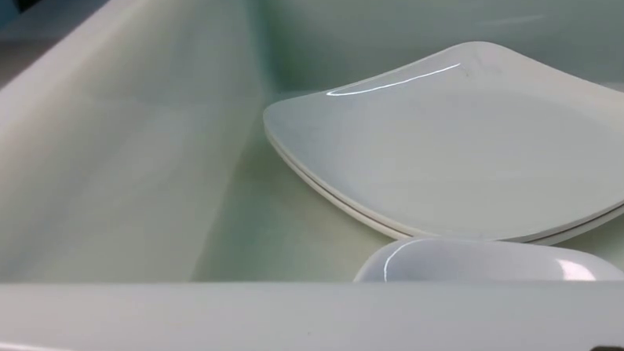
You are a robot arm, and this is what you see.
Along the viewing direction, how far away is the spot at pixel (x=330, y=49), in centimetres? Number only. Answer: 60.5
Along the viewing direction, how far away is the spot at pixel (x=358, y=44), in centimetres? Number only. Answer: 60.0
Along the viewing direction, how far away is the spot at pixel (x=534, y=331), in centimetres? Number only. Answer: 13.6
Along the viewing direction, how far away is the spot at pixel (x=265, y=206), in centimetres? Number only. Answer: 45.4
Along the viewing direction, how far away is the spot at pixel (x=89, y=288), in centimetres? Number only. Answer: 16.2
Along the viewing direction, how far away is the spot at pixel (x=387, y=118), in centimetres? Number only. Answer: 51.5
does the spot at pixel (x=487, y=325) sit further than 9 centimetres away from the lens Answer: Yes.
